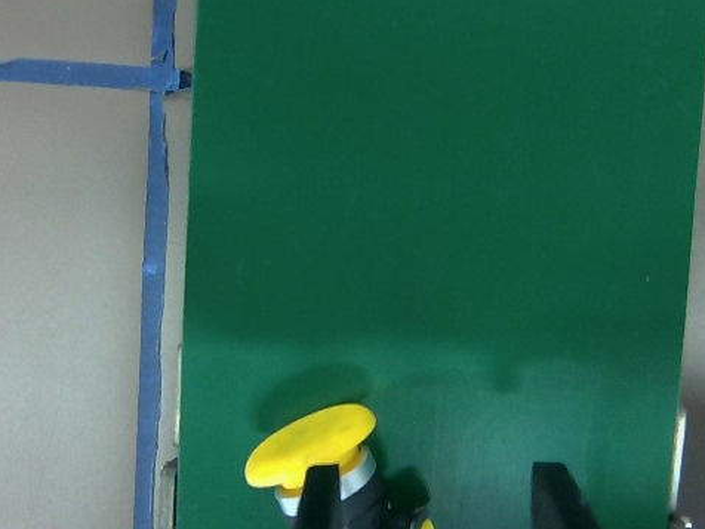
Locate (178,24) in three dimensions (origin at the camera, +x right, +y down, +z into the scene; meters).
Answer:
(-0.072, -0.100, 0.288)

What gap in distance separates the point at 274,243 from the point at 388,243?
35mm

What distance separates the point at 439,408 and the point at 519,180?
0.07 meters

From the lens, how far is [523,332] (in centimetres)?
19.9

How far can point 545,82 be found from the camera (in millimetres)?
198

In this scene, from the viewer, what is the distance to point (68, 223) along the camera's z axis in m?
0.30

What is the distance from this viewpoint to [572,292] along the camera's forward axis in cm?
19.6

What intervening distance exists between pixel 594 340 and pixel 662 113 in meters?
0.07

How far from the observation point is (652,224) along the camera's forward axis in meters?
0.19

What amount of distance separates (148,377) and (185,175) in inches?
3.46

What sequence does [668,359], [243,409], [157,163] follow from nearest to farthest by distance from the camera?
[668,359] → [243,409] → [157,163]

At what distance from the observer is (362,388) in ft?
0.68

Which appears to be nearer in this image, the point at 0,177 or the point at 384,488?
the point at 384,488

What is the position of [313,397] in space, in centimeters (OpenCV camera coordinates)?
(-1.2, 4.1, 21.1)

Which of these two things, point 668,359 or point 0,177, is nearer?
point 668,359

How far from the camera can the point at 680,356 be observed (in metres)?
0.19

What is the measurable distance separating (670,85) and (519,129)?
0.04 meters

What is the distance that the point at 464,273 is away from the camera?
20.2 cm

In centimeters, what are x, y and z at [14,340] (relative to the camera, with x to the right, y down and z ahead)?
(-14.9, 3.3, 30.9)

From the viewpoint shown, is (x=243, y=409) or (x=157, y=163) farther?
(x=157, y=163)

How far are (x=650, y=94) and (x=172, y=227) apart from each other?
0.19 meters

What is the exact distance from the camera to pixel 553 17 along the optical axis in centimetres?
19.7

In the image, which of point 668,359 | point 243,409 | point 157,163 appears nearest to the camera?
point 668,359
